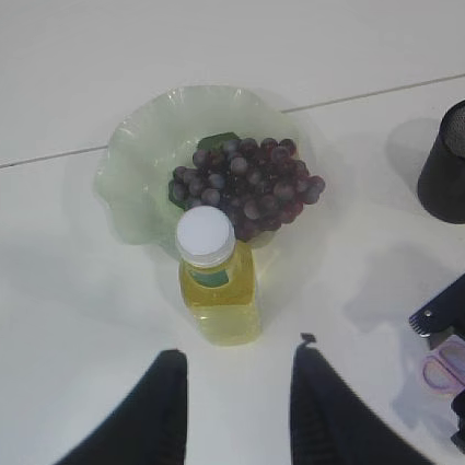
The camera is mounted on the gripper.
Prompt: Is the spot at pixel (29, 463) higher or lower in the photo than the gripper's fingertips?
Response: lower

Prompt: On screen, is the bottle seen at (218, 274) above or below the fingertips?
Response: above

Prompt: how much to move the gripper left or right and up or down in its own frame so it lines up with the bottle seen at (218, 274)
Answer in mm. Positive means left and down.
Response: [13, 86]

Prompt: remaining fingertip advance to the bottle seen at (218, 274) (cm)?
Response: 26.2

